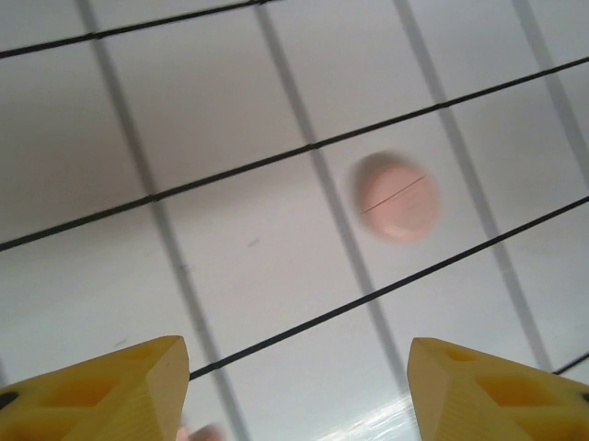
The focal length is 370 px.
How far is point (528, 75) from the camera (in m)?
0.271
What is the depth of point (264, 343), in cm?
20.9
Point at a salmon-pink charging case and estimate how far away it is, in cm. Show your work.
Position in the image: (399, 199)
Endpoints: (372, 174), (429, 230)
Size in the image = √((429 − 372)² + (230 − 174)²) = 80 px
Physical size ≈ 4.9 cm
Depth = focal length × physical size ÷ size in the image = 370 × 4.9 ÷ 80 = 22.7 cm
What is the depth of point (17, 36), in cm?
19.8
